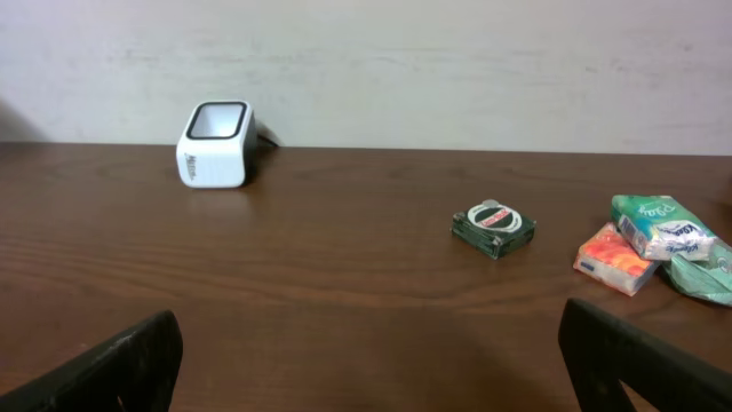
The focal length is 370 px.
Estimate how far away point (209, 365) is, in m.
0.275
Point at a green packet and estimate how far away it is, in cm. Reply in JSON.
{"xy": [700, 278], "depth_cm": 31.6}
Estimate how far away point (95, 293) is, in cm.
34.0
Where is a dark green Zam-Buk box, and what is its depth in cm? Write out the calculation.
Pixel: (492, 227)
Opposite edges: (461, 212), (523, 244)
Size in the image = √((523 - 461)² + (244 - 212)²) = 70 px
Real size ≈ 7.1 cm
Depth = focal length × real size / size in the image = 370 × 7.1 / 70 = 37.5 cm
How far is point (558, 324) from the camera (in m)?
0.304
